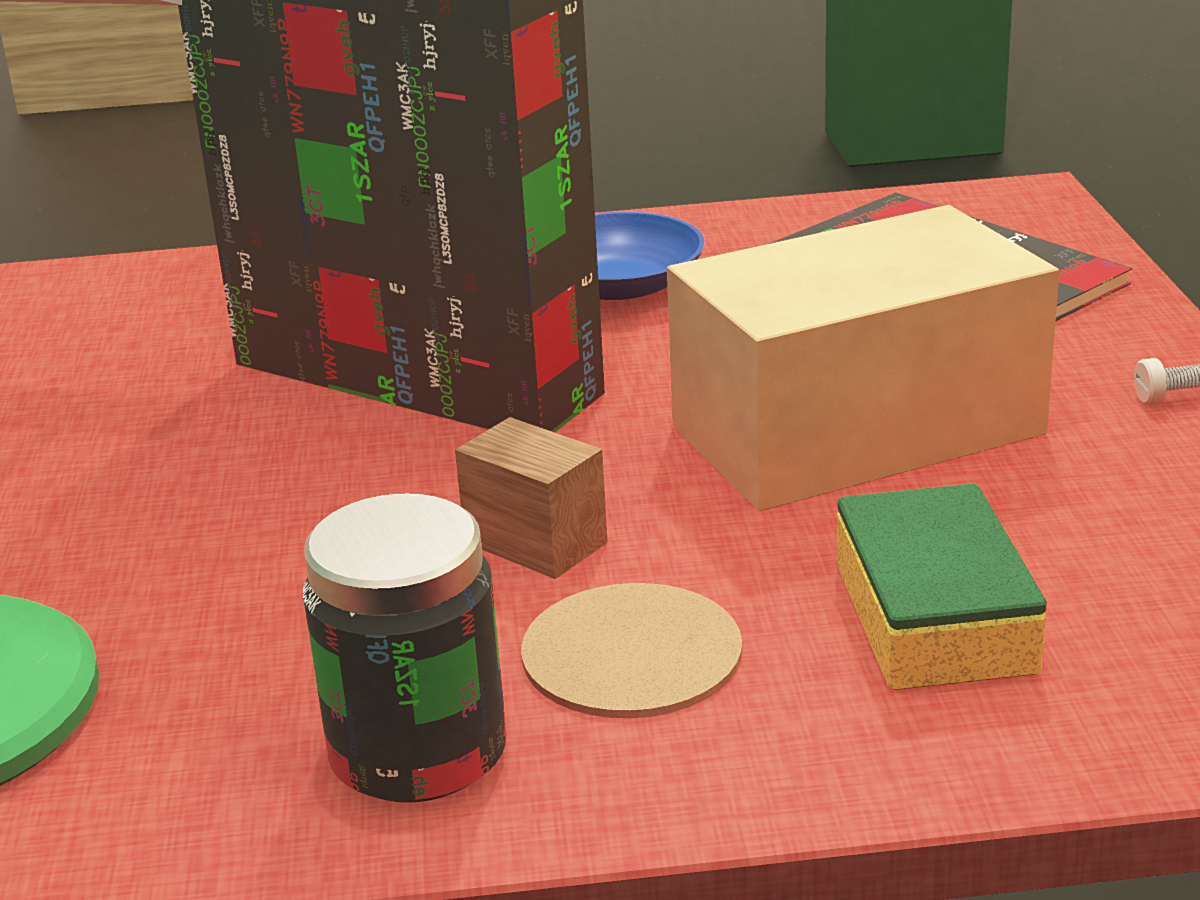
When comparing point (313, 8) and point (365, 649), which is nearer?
point (365, 649)

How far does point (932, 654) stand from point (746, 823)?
0.365 ft

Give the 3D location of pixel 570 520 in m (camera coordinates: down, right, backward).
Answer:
(0.031, -0.013, -0.821)

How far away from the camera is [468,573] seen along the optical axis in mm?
662

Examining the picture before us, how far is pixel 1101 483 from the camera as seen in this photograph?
0.873 metres

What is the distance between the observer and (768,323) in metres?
0.837

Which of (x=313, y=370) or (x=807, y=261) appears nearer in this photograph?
(x=807, y=261)

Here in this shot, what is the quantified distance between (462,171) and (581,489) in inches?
6.82

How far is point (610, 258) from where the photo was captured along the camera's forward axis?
112.9 centimetres

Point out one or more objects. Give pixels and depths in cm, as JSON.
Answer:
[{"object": "bolt", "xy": [1162, 380], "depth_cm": 92.6}, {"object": "block", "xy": [534, 495], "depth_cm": 81.0}]

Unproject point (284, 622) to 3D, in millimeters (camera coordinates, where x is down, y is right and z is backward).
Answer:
(75, -137, -805)

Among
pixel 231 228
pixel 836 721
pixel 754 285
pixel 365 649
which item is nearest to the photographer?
pixel 365 649

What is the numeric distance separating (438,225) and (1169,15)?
3429 millimetres

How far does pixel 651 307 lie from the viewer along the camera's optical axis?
1074 mm

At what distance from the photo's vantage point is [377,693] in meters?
0.664

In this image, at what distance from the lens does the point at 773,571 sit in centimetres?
82.1

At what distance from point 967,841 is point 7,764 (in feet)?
1.187

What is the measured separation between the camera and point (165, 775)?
716mm
